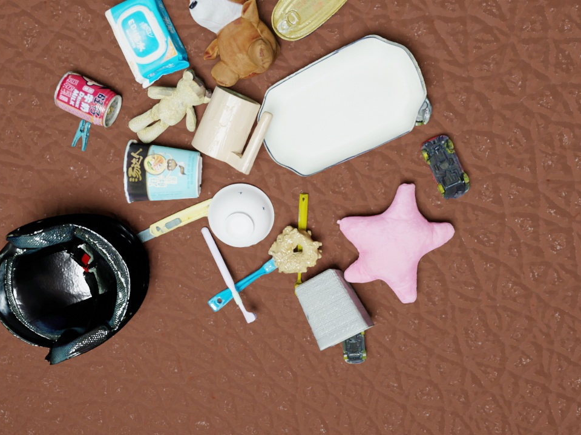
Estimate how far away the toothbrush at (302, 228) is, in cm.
98.2
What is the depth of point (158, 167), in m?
0.889
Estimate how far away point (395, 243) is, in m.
0.887
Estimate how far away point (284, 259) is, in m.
0.971
